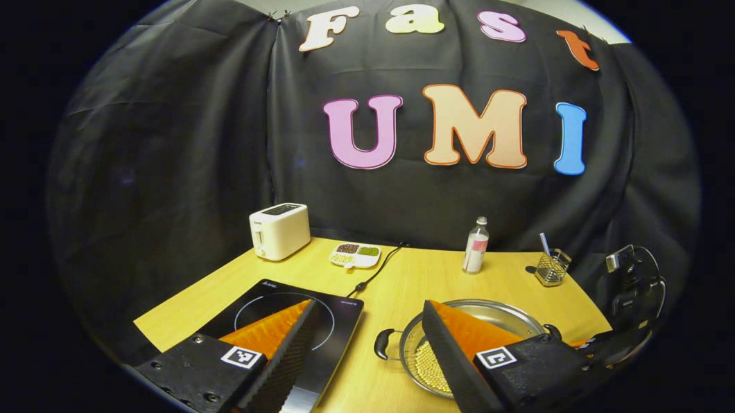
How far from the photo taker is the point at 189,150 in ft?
1.712

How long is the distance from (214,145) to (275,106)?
13.67 inches

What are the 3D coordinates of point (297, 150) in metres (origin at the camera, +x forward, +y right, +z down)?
(0.873, -0.296, -0.269)

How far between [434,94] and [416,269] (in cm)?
63.3

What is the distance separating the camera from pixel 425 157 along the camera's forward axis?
2.266 feet

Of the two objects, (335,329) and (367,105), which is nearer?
(335,329)

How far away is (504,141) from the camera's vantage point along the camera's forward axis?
57.2cm

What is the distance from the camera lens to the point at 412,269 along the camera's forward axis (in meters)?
0.625

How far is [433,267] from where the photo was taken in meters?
0.624

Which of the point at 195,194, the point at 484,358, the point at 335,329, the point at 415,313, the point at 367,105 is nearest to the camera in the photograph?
the point at 484,358

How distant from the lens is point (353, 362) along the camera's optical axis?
29.4 centimetres

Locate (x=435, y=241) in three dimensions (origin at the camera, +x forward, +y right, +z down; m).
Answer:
(0.762, 0.242, 0.143)

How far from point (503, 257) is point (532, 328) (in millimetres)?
425

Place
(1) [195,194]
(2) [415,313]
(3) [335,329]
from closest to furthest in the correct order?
1. (3) [335,329]
2. (2) [415,313]
3. (1) [195,194]

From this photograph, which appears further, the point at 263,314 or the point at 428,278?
the point at 428,278

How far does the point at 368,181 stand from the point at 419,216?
0.235 meters

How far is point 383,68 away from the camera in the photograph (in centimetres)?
65.3

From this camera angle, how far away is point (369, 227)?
0.850 metres

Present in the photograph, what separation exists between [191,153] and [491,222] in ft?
3.386

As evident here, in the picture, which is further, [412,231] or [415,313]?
[412,231]

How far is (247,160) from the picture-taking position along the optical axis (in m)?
0.778

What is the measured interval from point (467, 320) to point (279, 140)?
3.117 ft

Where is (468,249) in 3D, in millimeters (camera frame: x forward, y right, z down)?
(578, 288, 141)
